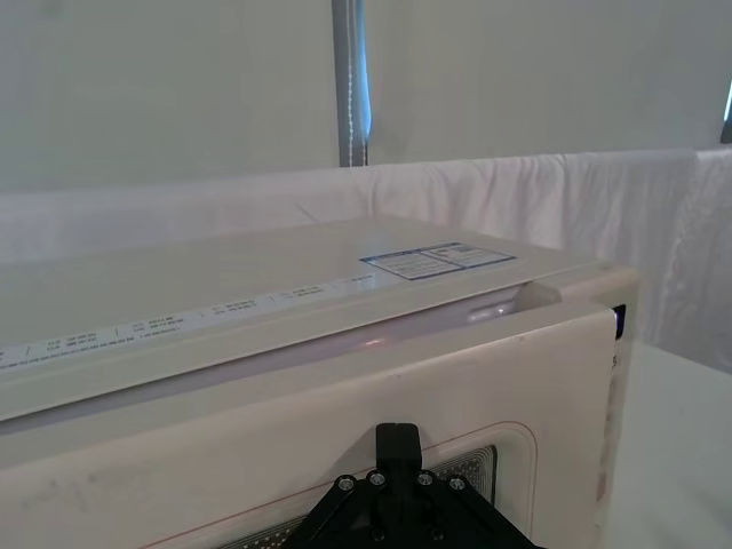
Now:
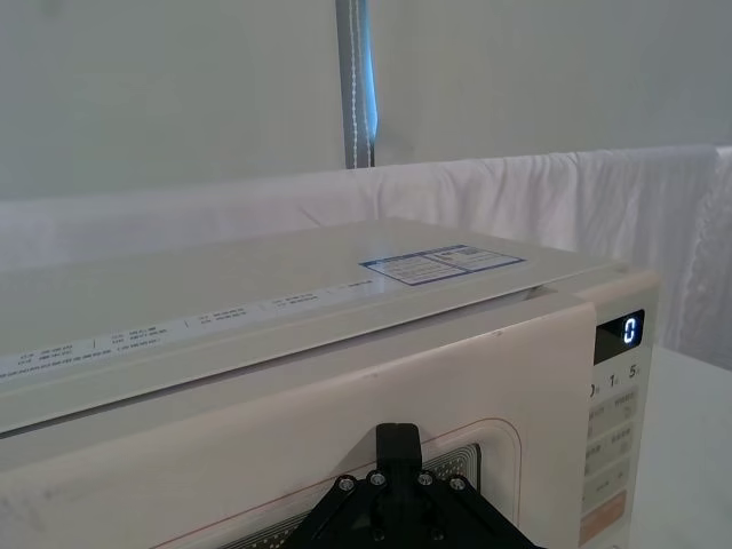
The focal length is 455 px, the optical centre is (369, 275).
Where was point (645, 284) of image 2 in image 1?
[626, 281]
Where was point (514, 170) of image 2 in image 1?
[503, 171]
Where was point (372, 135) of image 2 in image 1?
[366, 134]
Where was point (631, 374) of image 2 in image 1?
[613, 365]
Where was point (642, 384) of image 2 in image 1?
[622, 375]
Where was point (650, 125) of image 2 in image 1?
[634, 128]
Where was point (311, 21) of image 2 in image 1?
[307, 20]
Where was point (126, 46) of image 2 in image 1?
[123, 41]
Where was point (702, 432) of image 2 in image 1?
[678, 423]
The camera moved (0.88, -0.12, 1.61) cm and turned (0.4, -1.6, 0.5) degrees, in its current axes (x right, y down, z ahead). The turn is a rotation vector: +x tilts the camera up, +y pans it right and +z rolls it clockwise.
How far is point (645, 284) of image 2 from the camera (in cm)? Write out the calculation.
In image 1: (626, 281)
Lens distortion: small
With the camera's turn undone = (626, 281) rotated by (-0.4, 1.6, -0.5) degrees = (643, 282)
Shift in x = 643 - 645 = -2 px, too small to triangulate
Depth ≈ 26.6 cm
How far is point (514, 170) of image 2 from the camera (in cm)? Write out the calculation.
In image 1: (503, 171)
Lens distortion: small
With the camera's turn undone = (503, 171) rotated by (-0.4, 1.6, -0.5) degrees = (516, 172)
Shift in x = 516 - 514 = 2 px, too small to triangulate
Depth ≈ 65.7 cm
